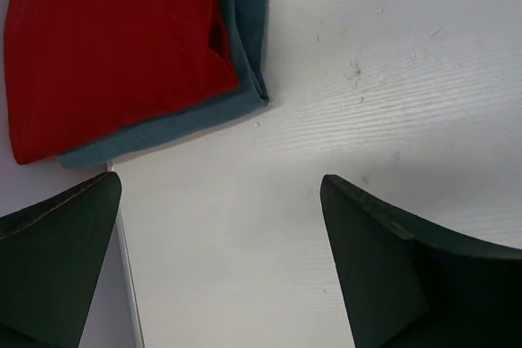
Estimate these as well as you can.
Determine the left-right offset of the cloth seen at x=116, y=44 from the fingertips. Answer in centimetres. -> left: 8.7 cm
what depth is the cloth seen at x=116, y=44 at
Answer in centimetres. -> 27.4 cm
